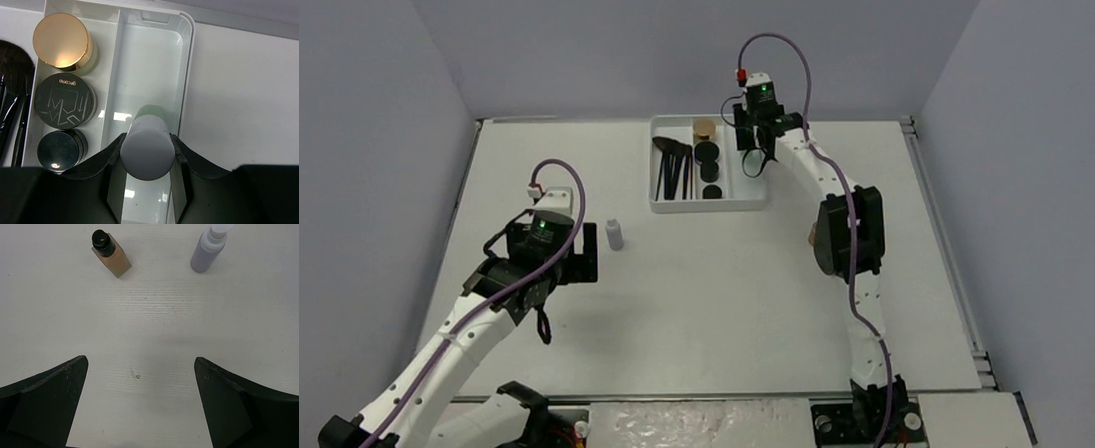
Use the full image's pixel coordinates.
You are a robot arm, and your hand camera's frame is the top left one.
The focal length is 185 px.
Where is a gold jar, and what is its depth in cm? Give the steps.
Pixel: (61, 41)
Endpoints: (53, 66), (73, 15)
Span in pixels = sqrt((73 - 53)^2 + (66 - 15)^2) = 55 px
Real span: about 5.5 cm
Depth = focal length * real span / span in pixels = 185 * 5.5 / 55 = 18.5 cm
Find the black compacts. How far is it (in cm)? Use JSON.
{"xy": [65, 100], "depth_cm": 20.0}
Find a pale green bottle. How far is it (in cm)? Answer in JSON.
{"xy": [147, 148], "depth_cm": 10.0}
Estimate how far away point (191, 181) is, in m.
0.059
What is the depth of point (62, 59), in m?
0.182
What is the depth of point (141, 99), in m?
0.230
